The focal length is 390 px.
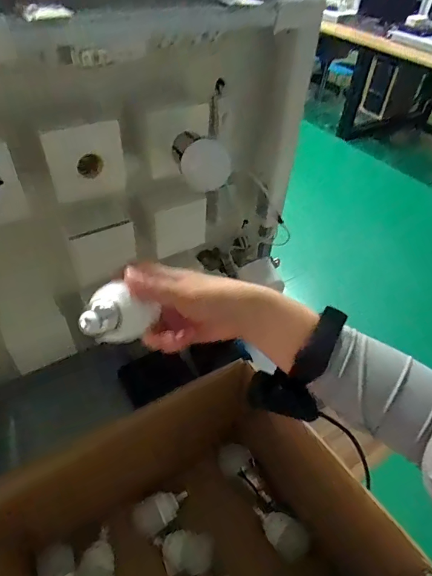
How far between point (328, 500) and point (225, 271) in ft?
1.362

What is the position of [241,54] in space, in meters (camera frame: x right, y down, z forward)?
(0.034, -0.317, 0.527)

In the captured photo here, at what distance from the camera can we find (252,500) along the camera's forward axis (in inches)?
24.26

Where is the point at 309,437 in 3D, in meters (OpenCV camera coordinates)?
(0.116, 0.186, 0.482)

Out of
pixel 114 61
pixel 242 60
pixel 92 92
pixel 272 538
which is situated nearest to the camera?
pixel 114 61

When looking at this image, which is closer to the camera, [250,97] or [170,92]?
[170,92]

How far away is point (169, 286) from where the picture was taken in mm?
325

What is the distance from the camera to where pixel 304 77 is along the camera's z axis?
0.547m

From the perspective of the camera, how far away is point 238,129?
0.596 metres

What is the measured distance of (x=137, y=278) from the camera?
12.29 inches

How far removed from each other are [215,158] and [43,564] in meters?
0.584

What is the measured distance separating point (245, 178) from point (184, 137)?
0.644ft

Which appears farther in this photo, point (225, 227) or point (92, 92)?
point (225, 227)

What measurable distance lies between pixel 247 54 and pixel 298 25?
0.238 ft

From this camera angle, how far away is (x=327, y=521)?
19.83 inches

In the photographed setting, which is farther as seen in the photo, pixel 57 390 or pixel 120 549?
pixel 57 390

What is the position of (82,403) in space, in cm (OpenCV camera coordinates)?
(-24.5, 21.3, 71.1)

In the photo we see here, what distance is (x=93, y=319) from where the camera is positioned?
0.275 m

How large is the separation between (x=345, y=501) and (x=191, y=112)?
510 millimetres

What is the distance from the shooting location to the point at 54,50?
39.3 cm

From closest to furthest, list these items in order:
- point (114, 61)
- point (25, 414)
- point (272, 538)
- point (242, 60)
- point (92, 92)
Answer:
point (114, 61) < point (92, 92) < point (242, 60) < point (272, 538) < point (25, 414)

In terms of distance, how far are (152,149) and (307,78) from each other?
0.249 meters

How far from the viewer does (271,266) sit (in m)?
0.708
